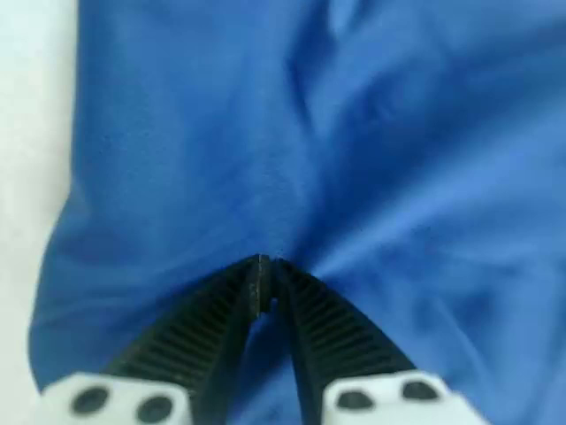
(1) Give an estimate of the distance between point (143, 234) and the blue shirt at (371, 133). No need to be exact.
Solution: 3 inches
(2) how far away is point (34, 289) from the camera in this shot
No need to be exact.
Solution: 6 inches
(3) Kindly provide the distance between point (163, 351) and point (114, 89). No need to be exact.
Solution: 3 inches
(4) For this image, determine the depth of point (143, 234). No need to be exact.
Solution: 5 inches
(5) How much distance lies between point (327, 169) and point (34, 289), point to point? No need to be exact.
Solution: 5 inches
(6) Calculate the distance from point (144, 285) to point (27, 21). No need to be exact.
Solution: 4 inches
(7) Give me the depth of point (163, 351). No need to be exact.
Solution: 3 inches
